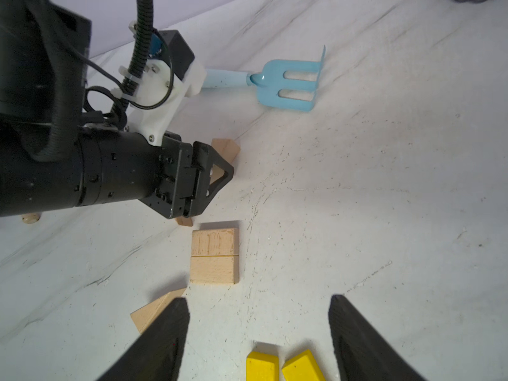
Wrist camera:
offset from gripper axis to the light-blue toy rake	1.8 centimetres right; 7.8 centimetres up
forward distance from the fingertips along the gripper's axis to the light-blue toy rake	27.0 centimetres
